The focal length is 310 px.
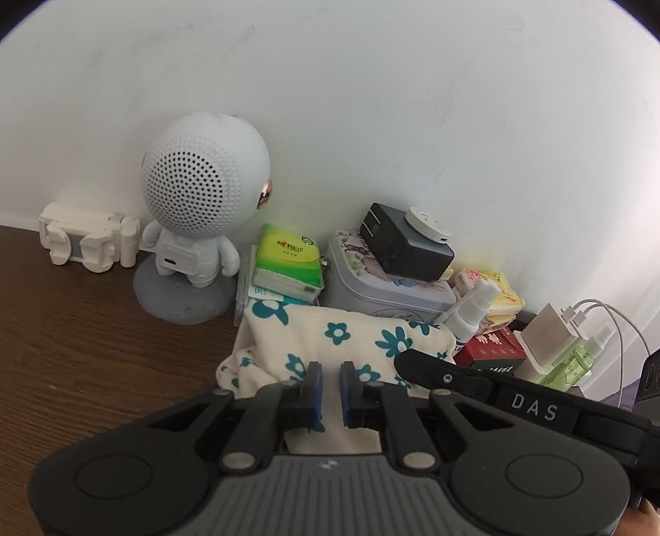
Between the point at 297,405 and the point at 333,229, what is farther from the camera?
the point at 333,229

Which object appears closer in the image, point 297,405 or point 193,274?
point 297,405

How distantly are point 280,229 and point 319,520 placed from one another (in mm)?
225

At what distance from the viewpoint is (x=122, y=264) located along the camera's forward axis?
198 millimetres

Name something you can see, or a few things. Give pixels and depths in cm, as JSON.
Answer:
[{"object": "green tissue pack", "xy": [289, 260], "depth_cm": 21.6}, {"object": "tin", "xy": [388, 289], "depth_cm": 20.9}, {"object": "charger", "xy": [545, 334], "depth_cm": 29.1}, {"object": "astronaut-shaped speaker", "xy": [198, 231], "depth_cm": 16.1}, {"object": "brown wooden table", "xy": [83, 338], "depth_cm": 14.6}]

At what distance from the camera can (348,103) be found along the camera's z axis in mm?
185

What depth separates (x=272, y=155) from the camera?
0.204m

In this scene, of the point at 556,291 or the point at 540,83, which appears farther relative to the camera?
the point at 556,291

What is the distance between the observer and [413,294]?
21.6cm

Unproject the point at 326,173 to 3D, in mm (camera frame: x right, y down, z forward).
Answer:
(-3, -95, 221)

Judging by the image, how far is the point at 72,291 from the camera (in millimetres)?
163

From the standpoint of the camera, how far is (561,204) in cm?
26.6

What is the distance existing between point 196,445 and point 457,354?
0.777 ft

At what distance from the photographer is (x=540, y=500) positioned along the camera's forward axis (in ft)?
0.126

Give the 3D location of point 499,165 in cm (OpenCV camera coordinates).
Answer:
(15.5, -12.2, 23.0)

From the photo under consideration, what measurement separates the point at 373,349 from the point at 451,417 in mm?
83

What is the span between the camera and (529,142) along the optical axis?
21.4cm

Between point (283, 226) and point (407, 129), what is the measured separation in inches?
5.02
